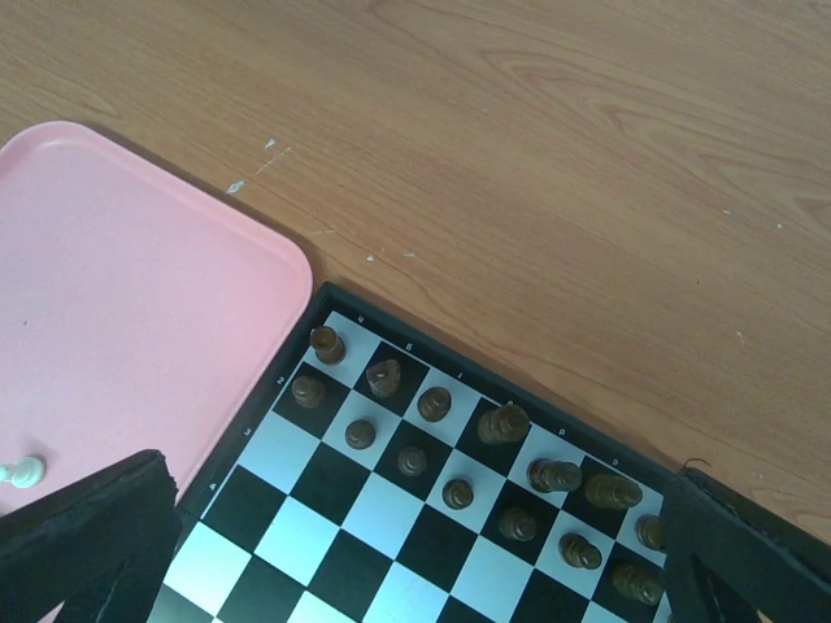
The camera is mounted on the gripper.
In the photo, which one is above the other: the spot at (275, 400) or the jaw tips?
The spot at (275, 400).
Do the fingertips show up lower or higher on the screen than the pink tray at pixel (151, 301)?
Lower.
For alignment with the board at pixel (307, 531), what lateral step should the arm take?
Left: 5.9 cm.
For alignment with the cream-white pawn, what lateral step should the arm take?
Left: 21.1 cm.
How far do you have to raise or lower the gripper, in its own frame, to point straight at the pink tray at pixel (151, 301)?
Down: 5.4 cm.
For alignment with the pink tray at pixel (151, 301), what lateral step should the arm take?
Left: 16.3 cm.
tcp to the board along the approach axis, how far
11.1 cm.
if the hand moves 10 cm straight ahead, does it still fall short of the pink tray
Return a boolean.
True
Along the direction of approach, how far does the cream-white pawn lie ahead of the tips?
12.8 cm.
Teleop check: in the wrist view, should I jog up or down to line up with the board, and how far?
Down: 14.1 cm.
